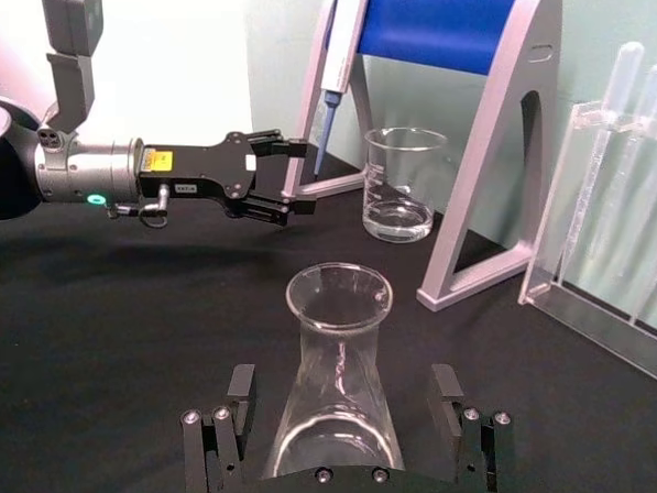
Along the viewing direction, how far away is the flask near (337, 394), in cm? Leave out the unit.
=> 19.4
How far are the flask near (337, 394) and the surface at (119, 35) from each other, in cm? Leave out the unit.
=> 95.6
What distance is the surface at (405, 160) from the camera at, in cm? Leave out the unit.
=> 46.6
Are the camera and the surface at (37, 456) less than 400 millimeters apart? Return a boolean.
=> True
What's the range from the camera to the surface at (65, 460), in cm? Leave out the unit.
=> 27.1
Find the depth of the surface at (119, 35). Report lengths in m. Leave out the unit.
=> 0.879
